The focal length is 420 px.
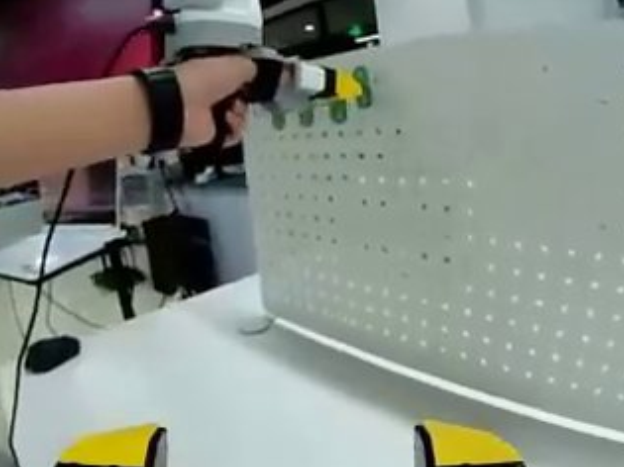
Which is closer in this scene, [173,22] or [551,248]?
[173,22]

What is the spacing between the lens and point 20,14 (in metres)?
0.691

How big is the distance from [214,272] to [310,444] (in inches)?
101.47

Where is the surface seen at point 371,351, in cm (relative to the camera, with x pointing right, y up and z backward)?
(7.6, -15.0, -51.6)

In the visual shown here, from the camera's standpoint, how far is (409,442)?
363 millimetres

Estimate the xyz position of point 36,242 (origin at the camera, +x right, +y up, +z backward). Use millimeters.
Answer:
(-673, -22, -868)

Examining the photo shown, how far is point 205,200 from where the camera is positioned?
109.20 inches

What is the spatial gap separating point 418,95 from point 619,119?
0.195 m

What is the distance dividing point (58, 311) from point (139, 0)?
108.28 inches

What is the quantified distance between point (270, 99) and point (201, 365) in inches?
14.67

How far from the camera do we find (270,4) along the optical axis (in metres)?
4.259

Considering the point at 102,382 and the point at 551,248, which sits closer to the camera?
the point at 551,248

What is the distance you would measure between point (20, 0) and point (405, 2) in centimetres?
250.1

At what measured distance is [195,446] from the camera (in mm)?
376

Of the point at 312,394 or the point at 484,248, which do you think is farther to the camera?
the point at 312,394

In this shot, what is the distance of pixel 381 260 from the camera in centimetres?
47.3

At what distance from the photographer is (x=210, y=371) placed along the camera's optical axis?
0.523 m

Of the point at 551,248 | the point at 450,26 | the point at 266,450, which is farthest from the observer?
the point at 450,26

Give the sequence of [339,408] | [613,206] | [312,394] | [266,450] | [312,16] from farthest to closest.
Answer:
[312,16] → [312,394] → [339,408] → [266,450] → [613,206]

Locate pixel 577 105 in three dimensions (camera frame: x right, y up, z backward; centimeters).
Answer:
(21.7, 10.3, -28.0)

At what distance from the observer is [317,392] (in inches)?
18.23

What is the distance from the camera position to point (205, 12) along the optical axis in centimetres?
27.7

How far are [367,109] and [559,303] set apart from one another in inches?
10.90
